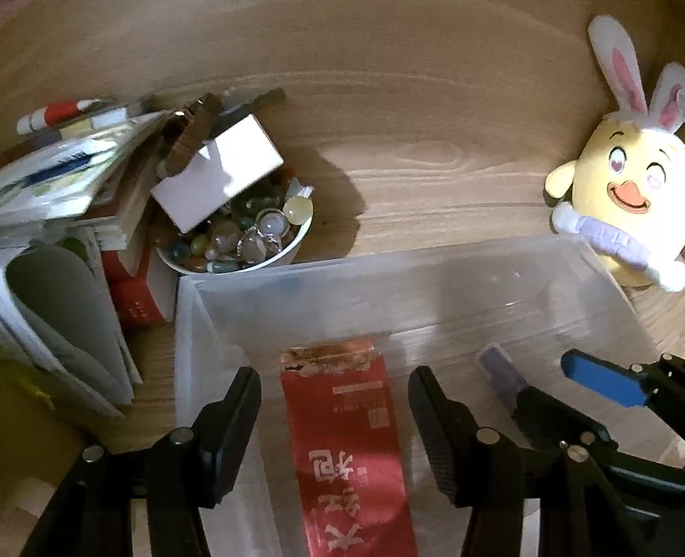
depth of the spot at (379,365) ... 16.3 cm
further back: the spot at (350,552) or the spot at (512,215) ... the spot at (512,215)
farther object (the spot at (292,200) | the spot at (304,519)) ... the spot at (292,200)
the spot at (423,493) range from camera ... 14.4 cm
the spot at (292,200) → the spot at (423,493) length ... 19.4 cm
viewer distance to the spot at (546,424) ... 11.8 cm
